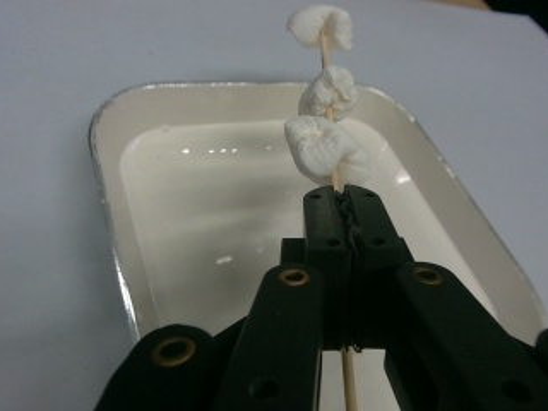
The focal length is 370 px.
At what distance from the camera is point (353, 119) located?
200 millimetres

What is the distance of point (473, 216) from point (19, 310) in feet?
0.570

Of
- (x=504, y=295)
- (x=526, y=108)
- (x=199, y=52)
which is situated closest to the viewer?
(x=504, y=295)

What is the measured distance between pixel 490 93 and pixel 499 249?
0.176 metres

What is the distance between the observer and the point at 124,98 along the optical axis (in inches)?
5.54

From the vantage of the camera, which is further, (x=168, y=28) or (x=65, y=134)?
(x=168, y=28)

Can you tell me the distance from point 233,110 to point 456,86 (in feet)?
0.614

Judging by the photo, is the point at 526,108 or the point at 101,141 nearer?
the point at 101,141

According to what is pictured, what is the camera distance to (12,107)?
0.147 metres

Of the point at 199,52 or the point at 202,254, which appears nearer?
the point at 202,254

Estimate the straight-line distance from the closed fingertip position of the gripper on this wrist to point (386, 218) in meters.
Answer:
0.026

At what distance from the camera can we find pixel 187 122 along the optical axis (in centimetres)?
16.3

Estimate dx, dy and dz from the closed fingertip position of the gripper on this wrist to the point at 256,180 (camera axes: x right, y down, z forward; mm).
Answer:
(-26, -18, 47)

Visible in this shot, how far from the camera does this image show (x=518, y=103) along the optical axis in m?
0.282

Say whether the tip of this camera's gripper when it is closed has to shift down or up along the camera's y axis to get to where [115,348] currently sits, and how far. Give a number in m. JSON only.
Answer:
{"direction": "down", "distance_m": 0.034}

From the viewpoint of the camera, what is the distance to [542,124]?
276 millimetres

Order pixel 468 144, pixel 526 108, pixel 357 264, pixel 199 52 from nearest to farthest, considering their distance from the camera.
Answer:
pixel 357 264 < pixel 199 52 < pixel 468 144 < pixel 526 108

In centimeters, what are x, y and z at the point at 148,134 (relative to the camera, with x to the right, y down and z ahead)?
(-5.1, -2.9, 15.5)

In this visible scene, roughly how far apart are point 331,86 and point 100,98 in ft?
0.329

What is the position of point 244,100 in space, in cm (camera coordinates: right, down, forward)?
(-1.3, -4.7, 16.9)

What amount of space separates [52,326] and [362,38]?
250 mm

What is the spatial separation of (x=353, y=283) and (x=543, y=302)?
0.497 feet

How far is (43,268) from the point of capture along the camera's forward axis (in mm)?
118

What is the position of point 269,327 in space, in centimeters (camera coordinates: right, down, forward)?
(-0.1, 2.0, 5.9)

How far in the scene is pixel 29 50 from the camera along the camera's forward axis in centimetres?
16.5

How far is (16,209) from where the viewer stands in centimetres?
12.6

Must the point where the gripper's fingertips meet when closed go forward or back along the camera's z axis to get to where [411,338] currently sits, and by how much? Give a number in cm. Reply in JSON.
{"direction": "back", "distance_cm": 4.9}
